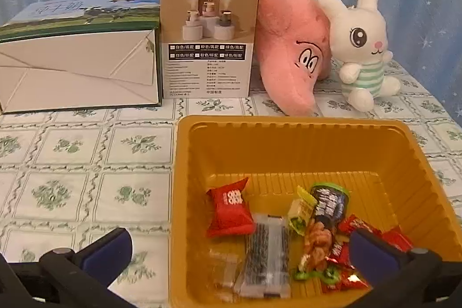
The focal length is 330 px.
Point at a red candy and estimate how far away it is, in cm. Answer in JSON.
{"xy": [233, 217], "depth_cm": 30.4}
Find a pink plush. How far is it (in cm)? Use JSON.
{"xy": [293, 50], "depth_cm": 46.8}
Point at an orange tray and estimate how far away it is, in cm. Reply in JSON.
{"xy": [377, 159], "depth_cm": 38.4}
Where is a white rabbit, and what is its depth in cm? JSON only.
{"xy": [357, 32], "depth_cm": 43.6}
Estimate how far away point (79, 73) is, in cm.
41.3
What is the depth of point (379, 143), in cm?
37.3
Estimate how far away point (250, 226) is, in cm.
30.3
